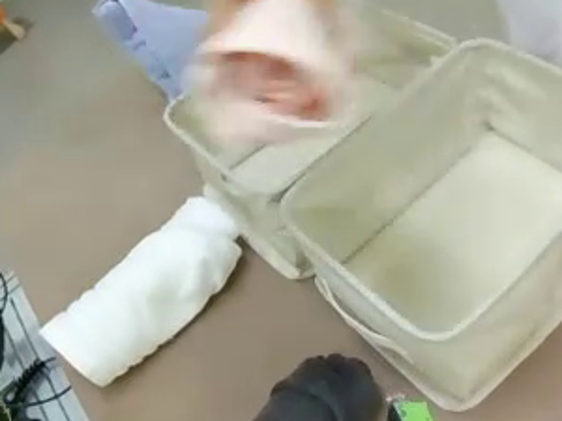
Query: Quick sanity check: the spot at x=73, y=191 more than 2000 mm out from the camera? (Y/N)
Result: N
Query: how far apart the spot at x=259, y=176 and the spot at x=491, y=4
Give it in millimetres. Tell me briefly.
Result: I get 1788 mm.
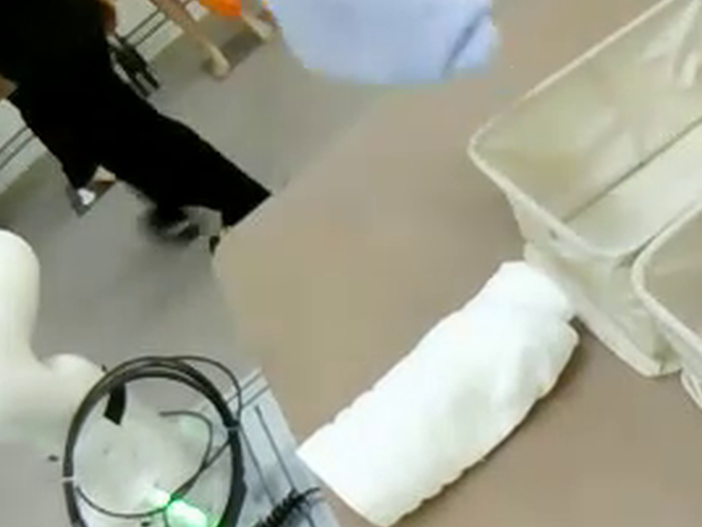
Query: Quick sanity check: the spot at x=498, y=98 more than 2000 mm out from the camera? (Y/N)
Result: N
Query: how far apart the spot at x=244, y=297 and the spot at x=498, y=98
Give it in millimetres. Tell me briefly.
Result: I get 359 mm.
